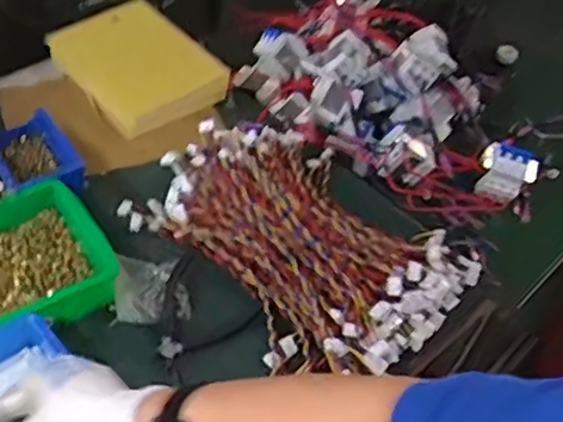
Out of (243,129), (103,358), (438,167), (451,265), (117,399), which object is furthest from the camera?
(438,167)

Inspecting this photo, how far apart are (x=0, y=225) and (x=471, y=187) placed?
681mm

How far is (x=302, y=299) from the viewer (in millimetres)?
842

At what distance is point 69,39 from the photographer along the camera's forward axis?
110.7 centimetres

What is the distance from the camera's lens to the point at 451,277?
2.852 feet

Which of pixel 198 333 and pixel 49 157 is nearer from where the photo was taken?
pixel 198 333

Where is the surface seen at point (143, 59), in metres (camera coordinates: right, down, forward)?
(-0.220, -0.243, 1.111)

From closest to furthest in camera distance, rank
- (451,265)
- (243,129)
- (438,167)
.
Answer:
1. (451,265)
2. (243,129)
3. (438,167)

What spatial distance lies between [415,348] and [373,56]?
54.1cm

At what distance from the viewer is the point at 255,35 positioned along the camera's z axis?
4.513 feet

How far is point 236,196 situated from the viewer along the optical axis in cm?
91.8

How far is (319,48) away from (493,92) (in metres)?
0.306

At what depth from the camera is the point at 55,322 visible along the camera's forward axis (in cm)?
79.3

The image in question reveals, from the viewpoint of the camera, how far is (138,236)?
0.916m

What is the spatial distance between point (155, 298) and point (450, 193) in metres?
0.486

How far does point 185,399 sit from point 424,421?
186 mm

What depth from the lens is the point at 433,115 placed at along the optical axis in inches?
44.07

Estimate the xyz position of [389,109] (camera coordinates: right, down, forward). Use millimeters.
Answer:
(176, -166, 1153)

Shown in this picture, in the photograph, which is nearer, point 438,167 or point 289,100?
point 438,167

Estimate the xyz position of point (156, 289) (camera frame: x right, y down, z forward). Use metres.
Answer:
(-0.152, 0.095, 0.846)

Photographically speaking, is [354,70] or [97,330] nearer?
[97,330]

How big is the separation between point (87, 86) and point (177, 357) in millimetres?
529

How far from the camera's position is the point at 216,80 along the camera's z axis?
3.601ft
